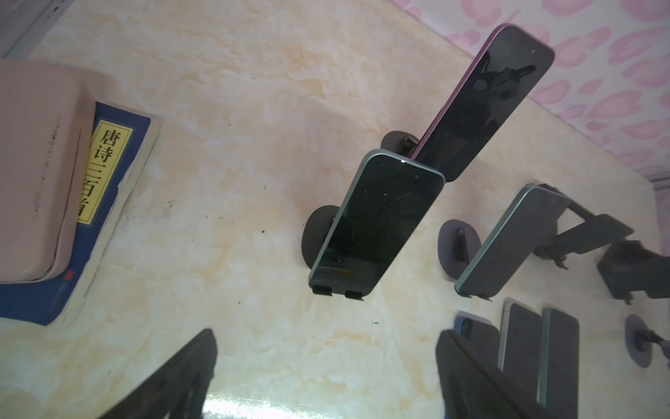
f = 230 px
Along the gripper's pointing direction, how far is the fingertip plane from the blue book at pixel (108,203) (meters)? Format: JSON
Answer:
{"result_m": 0.132}
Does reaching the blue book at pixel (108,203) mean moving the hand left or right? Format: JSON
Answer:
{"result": "left"}
